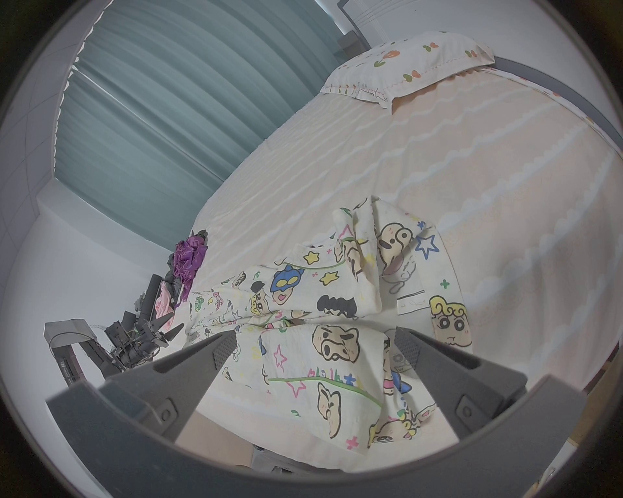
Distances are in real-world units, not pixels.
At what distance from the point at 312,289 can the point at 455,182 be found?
0.690 ft

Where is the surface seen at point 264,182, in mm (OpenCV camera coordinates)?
(-158, -230, 540)

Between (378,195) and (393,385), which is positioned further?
(378,195)

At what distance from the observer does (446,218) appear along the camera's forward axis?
0.145 m

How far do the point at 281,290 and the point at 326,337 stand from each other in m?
0.094

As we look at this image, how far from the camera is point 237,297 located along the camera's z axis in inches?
12.59

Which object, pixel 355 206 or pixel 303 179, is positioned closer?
pixel 355 206

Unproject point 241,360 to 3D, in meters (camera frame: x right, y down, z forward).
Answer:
(-0.115, 0.183, 0.237)

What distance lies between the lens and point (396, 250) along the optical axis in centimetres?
14.5

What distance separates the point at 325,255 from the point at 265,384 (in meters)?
0.200

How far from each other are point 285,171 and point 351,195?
293 mm

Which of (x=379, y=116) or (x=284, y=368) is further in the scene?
(x=379, y=116)

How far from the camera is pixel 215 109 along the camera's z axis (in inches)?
39.56

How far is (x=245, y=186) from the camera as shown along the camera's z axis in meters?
0.701

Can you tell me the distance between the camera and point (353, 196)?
246 mm

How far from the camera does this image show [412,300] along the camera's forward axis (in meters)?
0.138

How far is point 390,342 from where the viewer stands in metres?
0.130

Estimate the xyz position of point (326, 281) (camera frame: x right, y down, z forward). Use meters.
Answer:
(0.017, 0.034, 0.181)

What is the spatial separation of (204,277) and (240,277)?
11.87 inches

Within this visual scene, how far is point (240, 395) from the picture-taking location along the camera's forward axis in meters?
0.202

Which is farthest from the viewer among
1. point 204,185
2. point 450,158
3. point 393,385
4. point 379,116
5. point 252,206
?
point 204,185

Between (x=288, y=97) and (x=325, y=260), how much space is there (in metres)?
1.489

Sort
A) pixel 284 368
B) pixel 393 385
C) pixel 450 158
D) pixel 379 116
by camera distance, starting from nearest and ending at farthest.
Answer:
1. pixel 393 385
2. pixel 284 368
3. pixel 450 158
4. pixel 379 116
